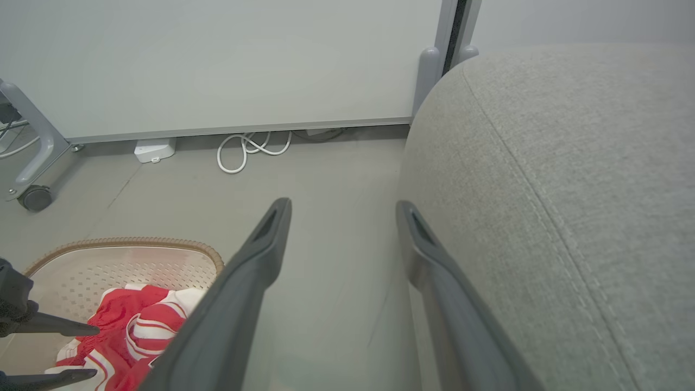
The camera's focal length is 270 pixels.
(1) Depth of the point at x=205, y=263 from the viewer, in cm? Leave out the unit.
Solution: 35.9
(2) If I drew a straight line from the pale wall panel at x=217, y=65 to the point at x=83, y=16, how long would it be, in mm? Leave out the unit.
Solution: 253
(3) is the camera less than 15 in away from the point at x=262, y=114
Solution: No.
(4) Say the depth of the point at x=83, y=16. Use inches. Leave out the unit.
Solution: 18.4
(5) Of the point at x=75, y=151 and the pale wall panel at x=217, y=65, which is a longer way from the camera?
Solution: point at x=75, y=151
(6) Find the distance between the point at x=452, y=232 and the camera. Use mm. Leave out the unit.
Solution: 198
